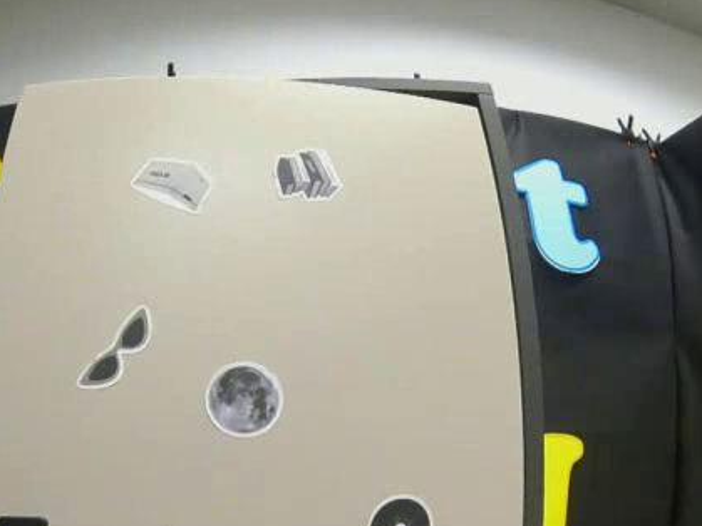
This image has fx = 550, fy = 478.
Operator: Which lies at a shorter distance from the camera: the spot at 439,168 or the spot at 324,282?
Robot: the spot at 324,282
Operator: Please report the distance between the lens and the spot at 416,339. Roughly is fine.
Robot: 33 centimeters
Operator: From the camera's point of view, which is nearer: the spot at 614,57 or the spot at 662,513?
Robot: the spot at 662,513
